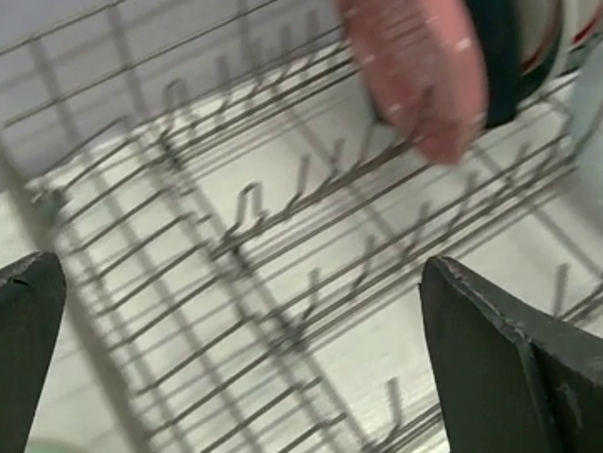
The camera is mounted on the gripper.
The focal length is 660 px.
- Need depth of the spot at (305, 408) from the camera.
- Estimated at 48 cm.
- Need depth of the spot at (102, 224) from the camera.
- Estimated at 56 cm.
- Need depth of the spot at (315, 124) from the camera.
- Estimated at 60 cm.
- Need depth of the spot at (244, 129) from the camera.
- Estimated at 59 cm.
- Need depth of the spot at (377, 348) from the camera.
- Estimated at 50 cm.
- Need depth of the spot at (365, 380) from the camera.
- Estimated at 49 cm.
